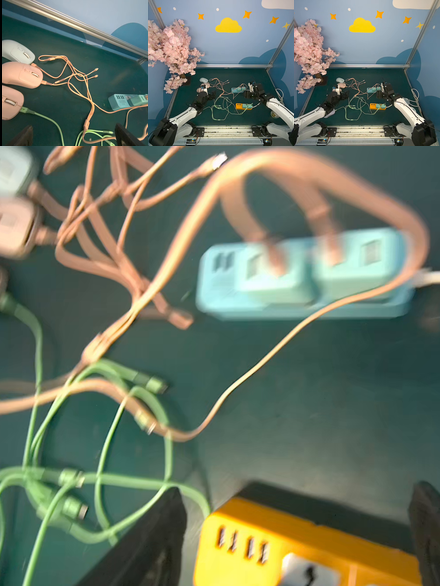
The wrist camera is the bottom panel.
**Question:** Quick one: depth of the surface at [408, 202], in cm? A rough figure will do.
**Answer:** 20 centimeters.

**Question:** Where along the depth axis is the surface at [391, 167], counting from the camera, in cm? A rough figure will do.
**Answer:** 20 centimeters.

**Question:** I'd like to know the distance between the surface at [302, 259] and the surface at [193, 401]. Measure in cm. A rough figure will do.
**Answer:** 16 centimeters.

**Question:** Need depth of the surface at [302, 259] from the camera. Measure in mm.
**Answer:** 158 millimeters.

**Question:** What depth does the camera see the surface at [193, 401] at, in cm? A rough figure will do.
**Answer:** 27 centimeters.

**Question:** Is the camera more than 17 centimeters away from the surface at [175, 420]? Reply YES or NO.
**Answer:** YES.

